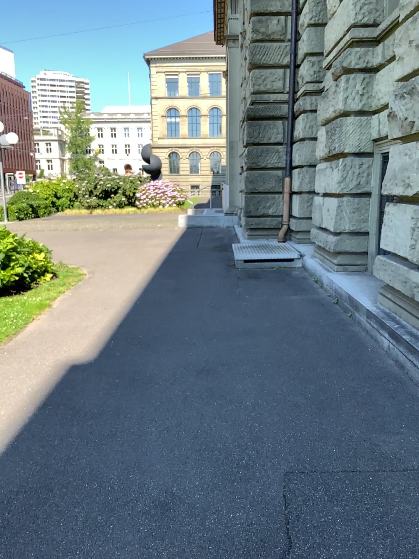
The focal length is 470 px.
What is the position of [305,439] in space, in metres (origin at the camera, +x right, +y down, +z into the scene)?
(0.56, 0.95, 2.69)

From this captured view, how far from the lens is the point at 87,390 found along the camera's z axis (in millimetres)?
3355

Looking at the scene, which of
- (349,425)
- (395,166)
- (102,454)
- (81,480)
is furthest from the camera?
(395,166)

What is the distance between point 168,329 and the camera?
461 cm

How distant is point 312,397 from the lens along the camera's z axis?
3.19 m

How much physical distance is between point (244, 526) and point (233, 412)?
0.98m

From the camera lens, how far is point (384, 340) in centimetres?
408

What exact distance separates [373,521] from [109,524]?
1.17 metres

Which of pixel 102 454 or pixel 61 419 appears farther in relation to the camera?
pixel 61 419

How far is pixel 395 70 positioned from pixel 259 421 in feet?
10.8

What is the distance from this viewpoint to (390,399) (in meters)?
3.12

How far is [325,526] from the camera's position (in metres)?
2.05

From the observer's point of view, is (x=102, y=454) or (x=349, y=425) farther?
(x=349, y=425)

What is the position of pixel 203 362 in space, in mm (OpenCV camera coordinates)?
(-46, 730, 3824)

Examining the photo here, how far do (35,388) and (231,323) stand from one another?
205 centimetres

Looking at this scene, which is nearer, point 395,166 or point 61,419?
point 61,419

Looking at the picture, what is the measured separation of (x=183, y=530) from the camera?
6.66ft

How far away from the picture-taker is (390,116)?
13.9 feet

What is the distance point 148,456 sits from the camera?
255 centimetres

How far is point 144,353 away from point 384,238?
2.54m

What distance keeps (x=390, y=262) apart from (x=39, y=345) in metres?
3.33

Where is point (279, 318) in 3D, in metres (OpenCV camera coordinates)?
(0.73, 0.47, 4.82)

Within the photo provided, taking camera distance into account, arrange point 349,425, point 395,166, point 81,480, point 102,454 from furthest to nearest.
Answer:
point 395,166 > point 349,425 > point 102,454 > point 81,480
